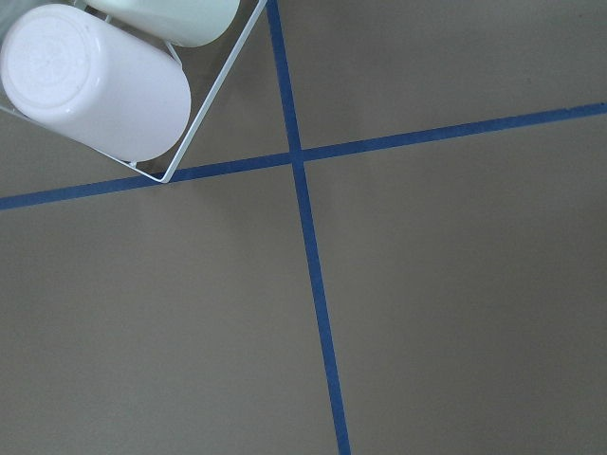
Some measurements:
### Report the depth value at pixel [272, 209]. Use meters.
0.370 meters

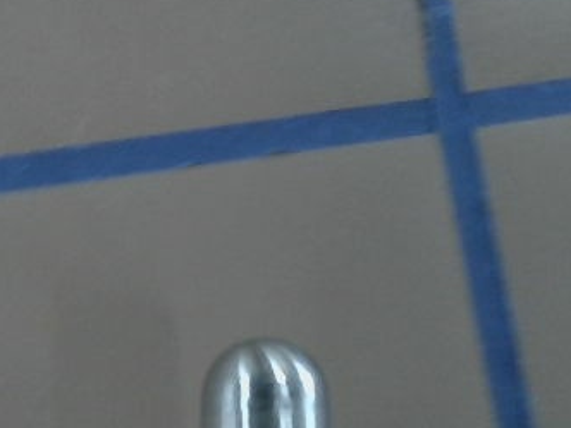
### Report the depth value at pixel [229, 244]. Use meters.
0.203 meters

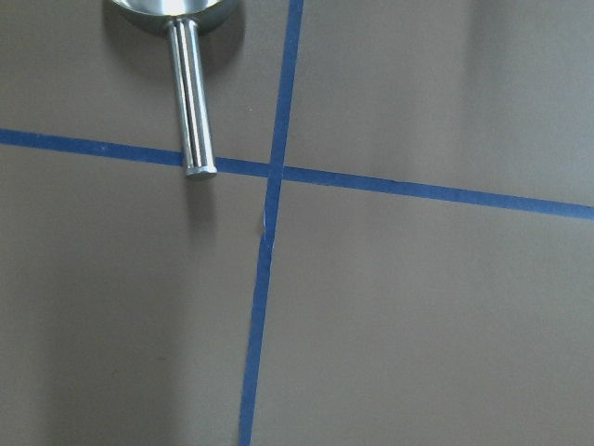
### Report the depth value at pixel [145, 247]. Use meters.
0.292 meters

